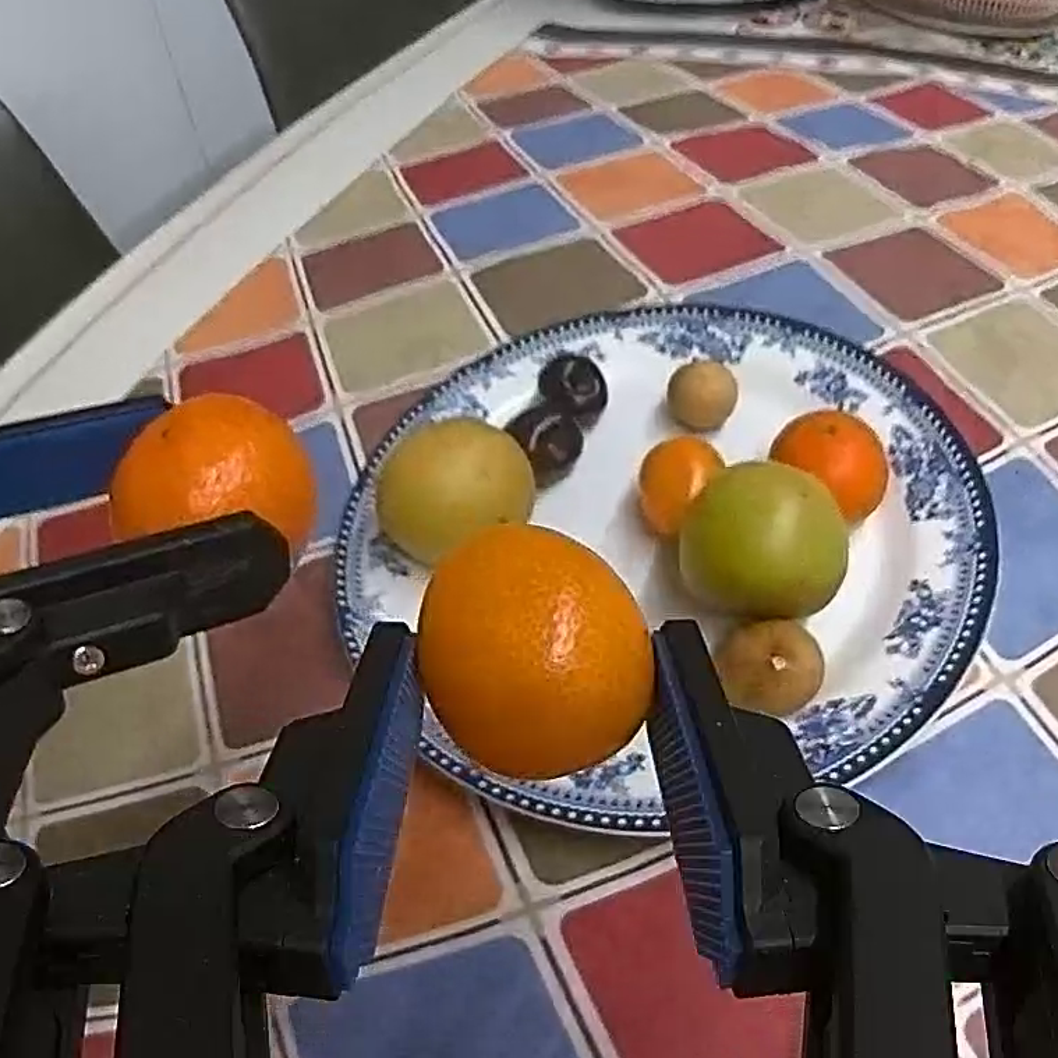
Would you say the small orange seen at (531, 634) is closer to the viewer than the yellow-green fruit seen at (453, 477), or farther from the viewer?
closer
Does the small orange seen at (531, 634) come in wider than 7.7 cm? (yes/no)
no
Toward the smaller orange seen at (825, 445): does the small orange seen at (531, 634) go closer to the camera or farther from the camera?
farther
